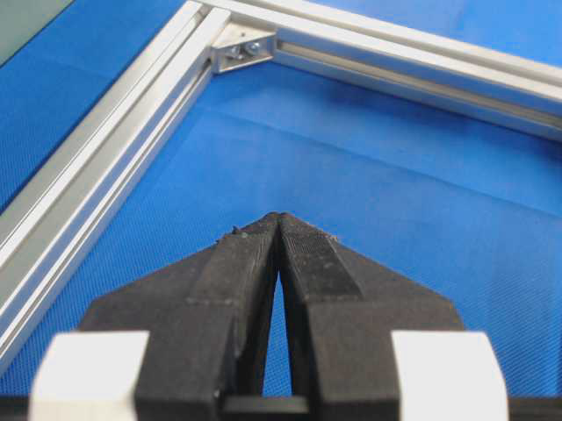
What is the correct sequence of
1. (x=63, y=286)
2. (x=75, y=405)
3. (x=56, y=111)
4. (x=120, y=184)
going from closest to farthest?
(x=75, y=405) < (x=63, y=286) < (x=120, y=184) < (x=56, y=111)

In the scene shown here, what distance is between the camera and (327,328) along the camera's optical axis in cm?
7.2

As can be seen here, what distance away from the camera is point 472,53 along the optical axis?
304mm

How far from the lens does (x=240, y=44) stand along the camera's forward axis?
0.32m

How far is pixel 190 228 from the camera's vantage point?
0.27 metres

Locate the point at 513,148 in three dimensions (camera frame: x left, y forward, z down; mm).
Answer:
(-135, 310, -32)

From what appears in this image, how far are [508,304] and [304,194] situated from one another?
10.8 centimetres

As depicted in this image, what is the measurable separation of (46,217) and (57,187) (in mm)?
18

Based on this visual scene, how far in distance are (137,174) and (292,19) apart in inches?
5.13

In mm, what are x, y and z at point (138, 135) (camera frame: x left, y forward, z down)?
(65, 275, -35)

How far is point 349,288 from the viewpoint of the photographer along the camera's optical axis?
0.09 m

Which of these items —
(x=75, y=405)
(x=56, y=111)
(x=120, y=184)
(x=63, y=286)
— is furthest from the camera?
(x=56, y=111)

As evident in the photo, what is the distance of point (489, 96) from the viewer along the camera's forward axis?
31.0 centimetres

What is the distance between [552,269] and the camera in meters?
0.26

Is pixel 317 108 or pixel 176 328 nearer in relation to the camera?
pixel 176 328

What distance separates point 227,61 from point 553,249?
0.671 ft

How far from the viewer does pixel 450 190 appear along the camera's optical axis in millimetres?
289

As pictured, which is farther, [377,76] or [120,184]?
[377,76]

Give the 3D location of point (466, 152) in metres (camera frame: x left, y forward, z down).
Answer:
(-0.107, 0.307, -0.030)

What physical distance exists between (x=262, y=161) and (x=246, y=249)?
7.42 inches

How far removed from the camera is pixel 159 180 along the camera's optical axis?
11.24 inches

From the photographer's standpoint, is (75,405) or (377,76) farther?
(377,76)

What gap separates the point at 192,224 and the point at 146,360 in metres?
0.20
